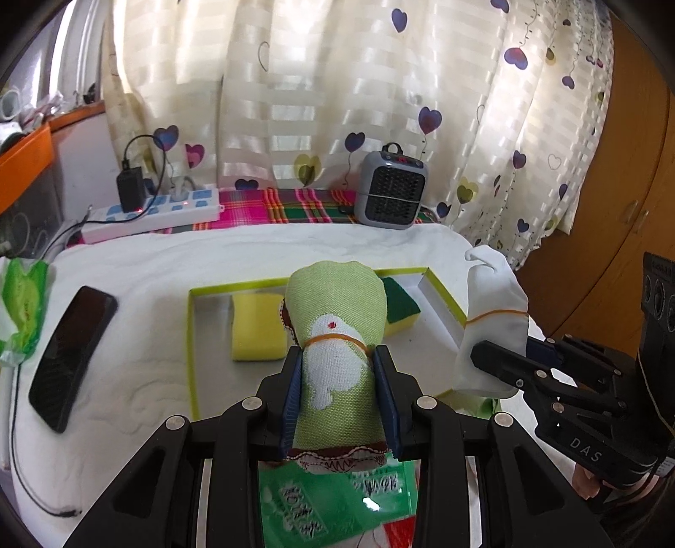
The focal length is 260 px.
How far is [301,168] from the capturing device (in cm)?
46.8

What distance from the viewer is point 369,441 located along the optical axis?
0.283 ft

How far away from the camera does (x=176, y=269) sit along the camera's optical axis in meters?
0.267

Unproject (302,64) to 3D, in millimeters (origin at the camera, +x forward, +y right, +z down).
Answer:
(319, -58, -376)

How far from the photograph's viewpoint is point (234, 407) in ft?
0.246

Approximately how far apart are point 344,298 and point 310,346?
1.19 inches

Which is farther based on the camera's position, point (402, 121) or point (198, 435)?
point (402, 121)

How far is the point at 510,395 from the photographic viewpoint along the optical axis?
126 millimetres

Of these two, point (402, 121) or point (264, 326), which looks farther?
point (402, 121)

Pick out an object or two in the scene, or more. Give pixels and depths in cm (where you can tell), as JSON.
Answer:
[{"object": "black phone", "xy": [72, 358]}, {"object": "plain yellow sponge", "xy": [257, 333], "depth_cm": 20.4}, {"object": "heart-print curtain", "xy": [338, 84], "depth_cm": 35.5}, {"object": "small grey heater", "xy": [390, 192], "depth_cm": 40.3}, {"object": "shallow tray", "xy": [192, 337], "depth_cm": 19.1}, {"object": "power strip", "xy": [156, 211], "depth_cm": 32.3}]

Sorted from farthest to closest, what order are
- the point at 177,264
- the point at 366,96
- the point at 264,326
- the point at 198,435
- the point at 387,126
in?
the point at 387,126 > the point at 366,96 > the point at 177,264 > the point at 264,326 > the point at 198,435

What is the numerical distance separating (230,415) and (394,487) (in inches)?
5.98

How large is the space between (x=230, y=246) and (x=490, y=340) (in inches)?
12.13

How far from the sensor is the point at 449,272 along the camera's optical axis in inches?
15.01

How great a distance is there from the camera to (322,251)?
0.352 metres

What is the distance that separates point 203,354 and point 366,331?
0.161 metres

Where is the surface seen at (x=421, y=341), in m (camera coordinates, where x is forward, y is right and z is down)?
(0.269, 0.093, 0.061)

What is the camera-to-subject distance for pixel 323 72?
341 mm
